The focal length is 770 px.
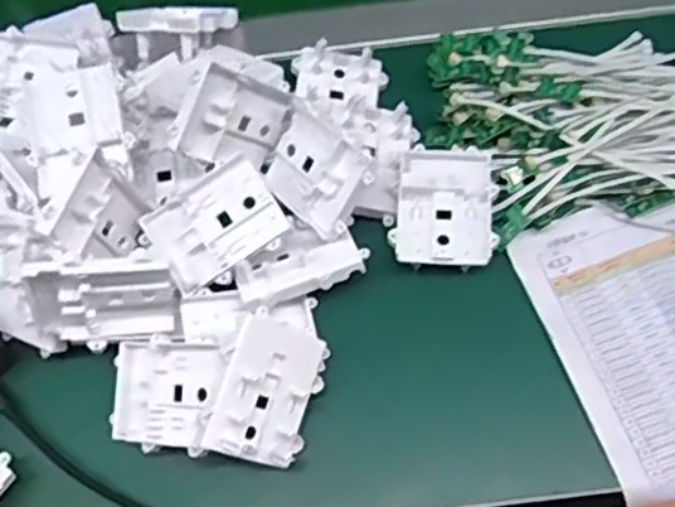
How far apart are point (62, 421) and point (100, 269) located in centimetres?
11.4

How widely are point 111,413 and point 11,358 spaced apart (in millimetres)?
79

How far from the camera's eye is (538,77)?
54.0cm

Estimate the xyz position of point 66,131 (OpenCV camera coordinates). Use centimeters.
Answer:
(-17.4, -7.7, 50.4)

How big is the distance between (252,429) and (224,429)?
0.021m

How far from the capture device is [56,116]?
507 mm

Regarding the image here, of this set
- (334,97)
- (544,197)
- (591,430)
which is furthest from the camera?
(334,97)

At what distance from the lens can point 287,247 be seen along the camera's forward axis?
1.675 ft

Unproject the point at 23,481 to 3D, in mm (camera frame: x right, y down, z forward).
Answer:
(-192, 140, 467)

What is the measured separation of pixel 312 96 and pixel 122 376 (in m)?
0.232

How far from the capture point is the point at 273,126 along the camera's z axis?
0.536 metres

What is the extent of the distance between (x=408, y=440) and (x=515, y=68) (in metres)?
0.269

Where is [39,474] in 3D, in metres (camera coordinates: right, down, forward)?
(-0.183, 0.137, 0.470)

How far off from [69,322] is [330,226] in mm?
171

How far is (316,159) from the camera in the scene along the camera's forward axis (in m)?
0.511

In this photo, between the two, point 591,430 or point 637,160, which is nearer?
point 591,430

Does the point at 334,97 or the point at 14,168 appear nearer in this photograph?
the point at 14,168

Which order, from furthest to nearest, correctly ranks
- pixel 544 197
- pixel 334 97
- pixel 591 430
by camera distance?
pixel 334 97, pixel 544 197, pixel 591 430

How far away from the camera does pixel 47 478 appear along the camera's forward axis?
470mm

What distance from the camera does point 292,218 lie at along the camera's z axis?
515 millimetres

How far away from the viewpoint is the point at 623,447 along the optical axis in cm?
45.2

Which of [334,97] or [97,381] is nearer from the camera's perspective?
[97,381]

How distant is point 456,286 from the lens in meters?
0.498
